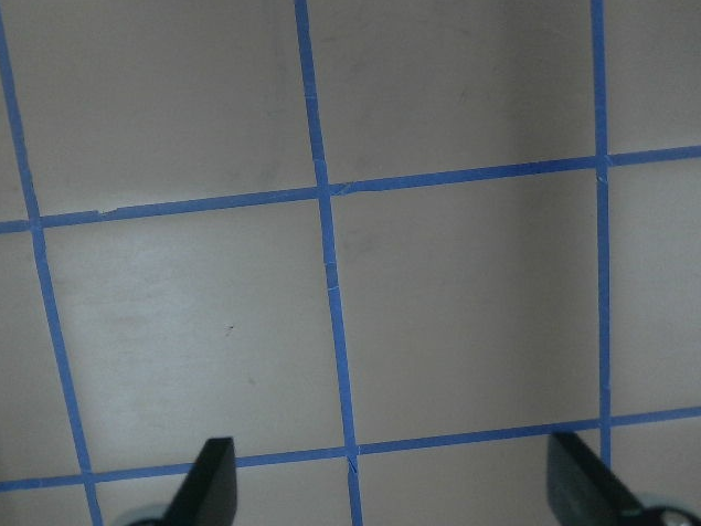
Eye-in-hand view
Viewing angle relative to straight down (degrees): 10
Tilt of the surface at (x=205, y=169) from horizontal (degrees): 0
